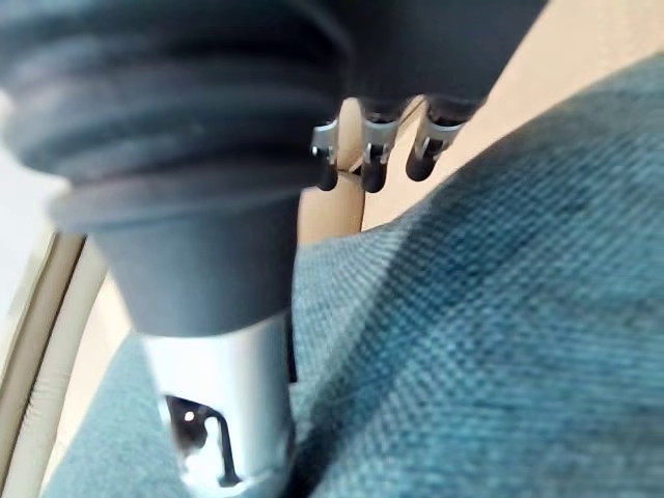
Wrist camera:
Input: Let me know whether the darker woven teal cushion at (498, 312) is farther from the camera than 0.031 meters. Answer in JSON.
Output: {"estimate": true}
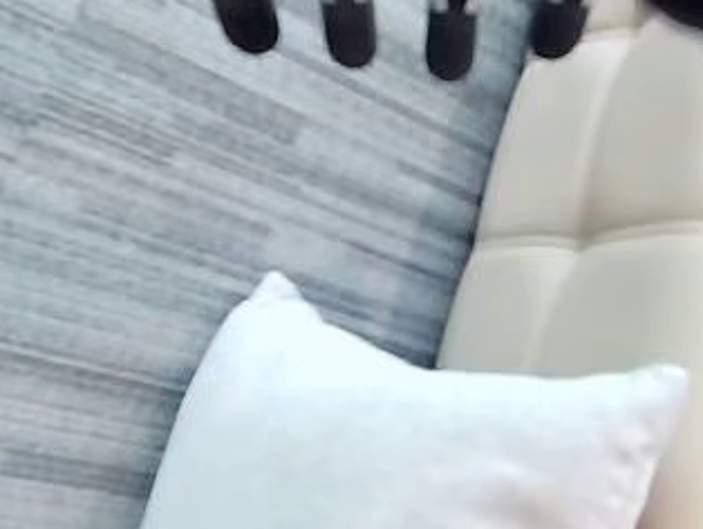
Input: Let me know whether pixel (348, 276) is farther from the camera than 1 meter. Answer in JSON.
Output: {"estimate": false}
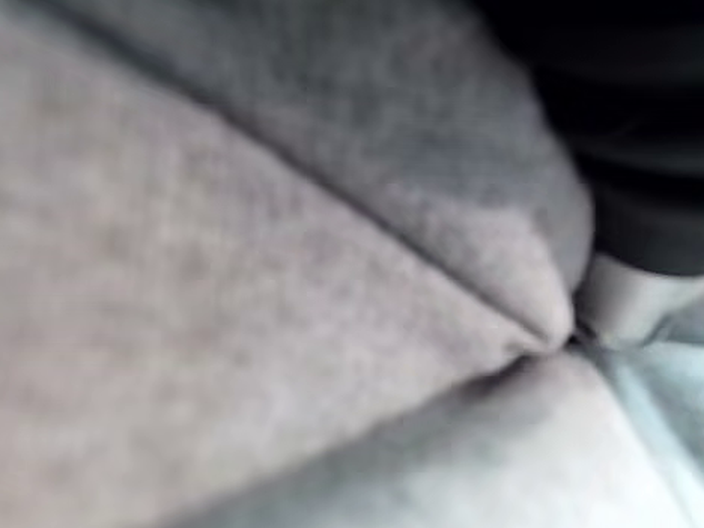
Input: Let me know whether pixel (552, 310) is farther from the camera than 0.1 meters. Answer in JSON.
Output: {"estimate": false}
